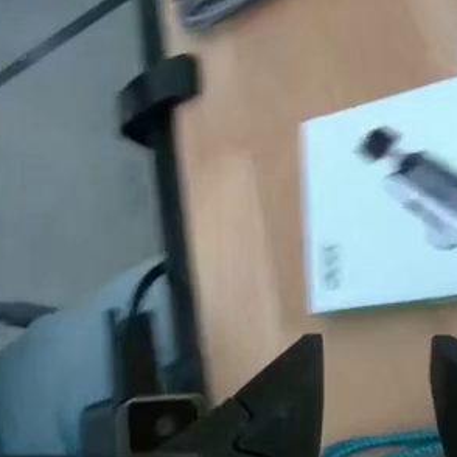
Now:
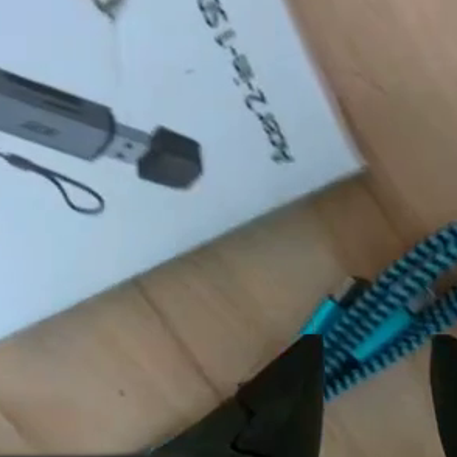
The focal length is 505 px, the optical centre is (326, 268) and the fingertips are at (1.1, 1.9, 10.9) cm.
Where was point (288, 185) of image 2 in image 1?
out of view
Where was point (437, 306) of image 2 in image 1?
out of view
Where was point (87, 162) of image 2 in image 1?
out of view
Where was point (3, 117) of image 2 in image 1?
[417, 182]
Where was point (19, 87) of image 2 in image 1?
[439, 169]
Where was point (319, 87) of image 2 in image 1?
out of view
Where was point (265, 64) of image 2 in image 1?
out of view
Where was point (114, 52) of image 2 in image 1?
out of view
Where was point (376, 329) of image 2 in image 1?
out of view
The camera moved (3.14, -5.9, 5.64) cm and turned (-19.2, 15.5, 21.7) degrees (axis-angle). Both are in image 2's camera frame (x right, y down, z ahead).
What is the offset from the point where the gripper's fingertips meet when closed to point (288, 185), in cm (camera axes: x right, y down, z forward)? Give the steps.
In image 1: out of view, so can't triangulate
Depth ≈ 10.4 cm
Right of the camera = (x - centre x) · depth / focal length = (288 - 326) · 10.4 / 505 = -0.8 cm
Down from the camera = (y - centre y) · depth / focal length = (185 - 268) · 10.4 / 505 = -1.7 cm
Offset = (right, down, depth) - fingertips = (-0.8, -1.7, 10.4) - (1.1, 1.9, 10.9) = (-1.9, -3.6, -0.5) cm
If I closed now, would that point be between the fingertips? no
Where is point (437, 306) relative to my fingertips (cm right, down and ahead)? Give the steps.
In image 1: out of view, so can't triangulate
Depth ≈ 11.7 cm
Right of the camera = (x - centre x) · depth / focal length = (437 - 326) · 11.7 / 505 = 2.6 cm
Down from the camera = (y - centre y) · depth / focal length = (306 - 268) · 11.7 / 505 = 0.9 cm
Offset = (right, down, depth) - fingertips = (2.6, 0.9, 11.7) - (1.1, 1.9, 10.9) = (1.5, -1.0, 0.8) cm
If I closed now, would that point be between the fingertips? maybe
